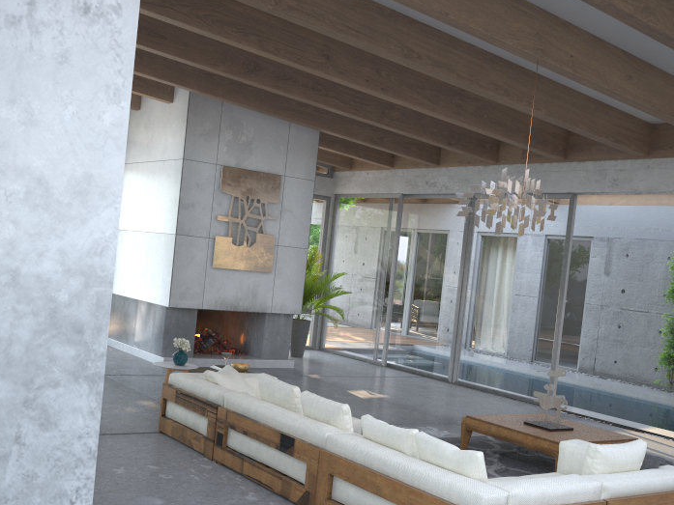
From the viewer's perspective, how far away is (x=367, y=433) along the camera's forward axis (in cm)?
519

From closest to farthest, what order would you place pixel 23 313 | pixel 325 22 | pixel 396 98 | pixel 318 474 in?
pixel 23 313 < pixel 318 474 < pixel 325 22 < pixel 396 98

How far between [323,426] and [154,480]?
124 centimetres

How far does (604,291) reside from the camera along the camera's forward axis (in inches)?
601

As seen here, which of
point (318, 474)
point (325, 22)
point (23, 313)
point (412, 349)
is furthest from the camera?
point (412, 349)

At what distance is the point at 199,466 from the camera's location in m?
6.15

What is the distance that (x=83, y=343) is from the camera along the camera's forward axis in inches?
80.2

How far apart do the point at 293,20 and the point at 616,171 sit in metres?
4.88

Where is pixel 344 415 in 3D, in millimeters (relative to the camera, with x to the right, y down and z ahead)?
(50, 1055, 5497)

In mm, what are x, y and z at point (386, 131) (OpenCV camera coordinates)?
(692, -1691, 12113)

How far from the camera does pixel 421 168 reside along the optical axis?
1306 cm

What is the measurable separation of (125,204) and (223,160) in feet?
6.57

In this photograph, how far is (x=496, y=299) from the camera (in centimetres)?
1177

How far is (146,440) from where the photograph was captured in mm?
6783

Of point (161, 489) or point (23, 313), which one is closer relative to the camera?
point (23, 313)

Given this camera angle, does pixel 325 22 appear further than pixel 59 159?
Yes

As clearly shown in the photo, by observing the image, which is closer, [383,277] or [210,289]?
[210,289]

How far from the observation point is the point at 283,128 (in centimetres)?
1186

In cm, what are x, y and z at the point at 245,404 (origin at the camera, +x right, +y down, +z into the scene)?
(-66, 109, 611)

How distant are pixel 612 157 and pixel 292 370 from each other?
16.6ft

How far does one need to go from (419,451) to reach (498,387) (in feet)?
23.0

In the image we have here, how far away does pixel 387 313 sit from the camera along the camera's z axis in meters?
13.5

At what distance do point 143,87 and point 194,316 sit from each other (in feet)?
9.99
